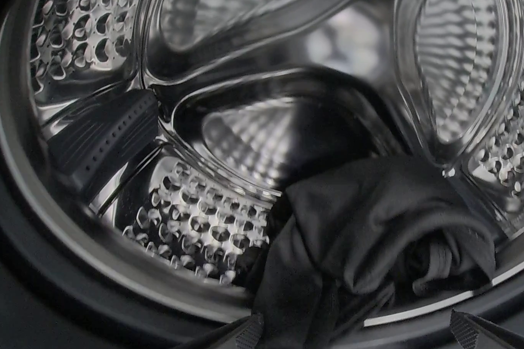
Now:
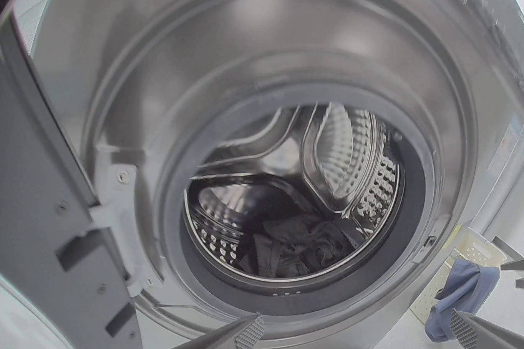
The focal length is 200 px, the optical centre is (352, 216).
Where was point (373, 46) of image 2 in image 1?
out of view
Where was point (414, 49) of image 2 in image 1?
out of view
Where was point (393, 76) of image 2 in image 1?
out of view
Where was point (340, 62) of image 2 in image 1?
out of view
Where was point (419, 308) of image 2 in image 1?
hidden
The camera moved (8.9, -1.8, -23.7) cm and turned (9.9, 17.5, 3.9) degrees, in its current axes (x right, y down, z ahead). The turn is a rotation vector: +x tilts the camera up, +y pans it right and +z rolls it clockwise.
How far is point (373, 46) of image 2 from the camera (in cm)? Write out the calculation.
Match in image 1: out of view, so can't triangulate
Depth ~ 12.6 cm
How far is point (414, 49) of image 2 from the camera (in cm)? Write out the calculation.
Match in image 1: out of view, so can't triangulate
Depth ~ 13.7 cm
